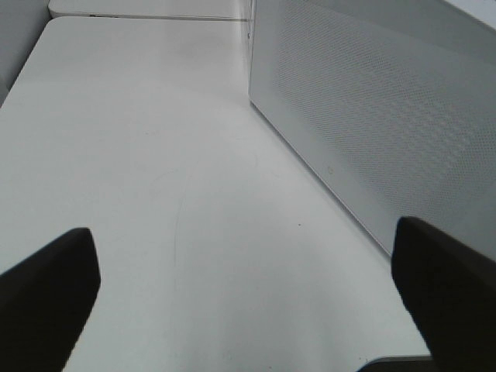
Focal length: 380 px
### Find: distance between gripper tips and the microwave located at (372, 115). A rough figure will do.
26 cm.

